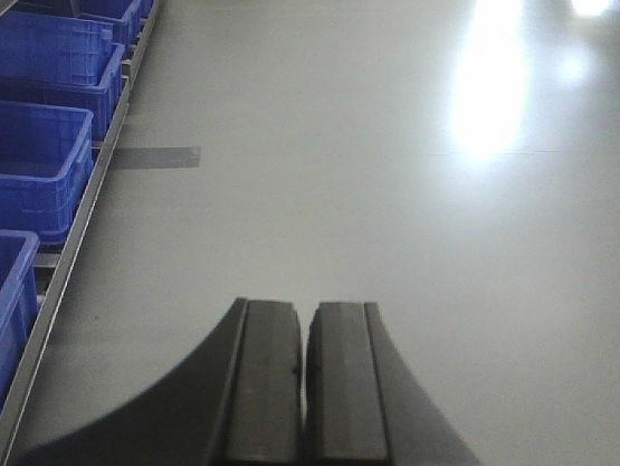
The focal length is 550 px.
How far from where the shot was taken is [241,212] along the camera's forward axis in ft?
5.45

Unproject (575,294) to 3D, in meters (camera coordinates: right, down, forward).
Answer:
(0.673, 0.155, 1.443)

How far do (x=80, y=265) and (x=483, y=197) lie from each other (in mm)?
1211

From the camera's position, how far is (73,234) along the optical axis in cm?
120.7

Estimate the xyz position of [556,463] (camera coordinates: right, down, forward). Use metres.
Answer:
(0.469, 0.438, 1.097)

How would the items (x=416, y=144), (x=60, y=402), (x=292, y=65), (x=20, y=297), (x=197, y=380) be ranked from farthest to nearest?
(x=292, y=65)
(x=416, y=144)
(x=60, y=402)
(x=20, y=297)
(x=197, y=380)

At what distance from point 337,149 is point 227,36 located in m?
1.23

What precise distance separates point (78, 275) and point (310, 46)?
68.10 inches

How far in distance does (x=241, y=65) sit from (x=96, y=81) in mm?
952

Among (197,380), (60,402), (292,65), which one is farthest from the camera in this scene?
(292,65)

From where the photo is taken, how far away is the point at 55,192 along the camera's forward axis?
1102mm

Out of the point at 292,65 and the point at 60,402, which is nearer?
the point at 60,402

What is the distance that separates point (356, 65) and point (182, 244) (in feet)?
4.57

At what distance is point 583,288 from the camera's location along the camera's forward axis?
1.46 meters

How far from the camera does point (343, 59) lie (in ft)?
8.45

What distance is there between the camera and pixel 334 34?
282.8 cm

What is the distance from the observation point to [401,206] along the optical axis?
171.3 cm

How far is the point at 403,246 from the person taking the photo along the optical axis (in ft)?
5.14

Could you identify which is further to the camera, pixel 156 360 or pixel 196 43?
pixel 196 43

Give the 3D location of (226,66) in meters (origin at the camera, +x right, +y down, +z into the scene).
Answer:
(-0.386, -0.768, 2.508)

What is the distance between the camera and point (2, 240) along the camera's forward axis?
951mm

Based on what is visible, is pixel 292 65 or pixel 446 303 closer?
pixel 446 303

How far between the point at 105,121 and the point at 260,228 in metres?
0.54
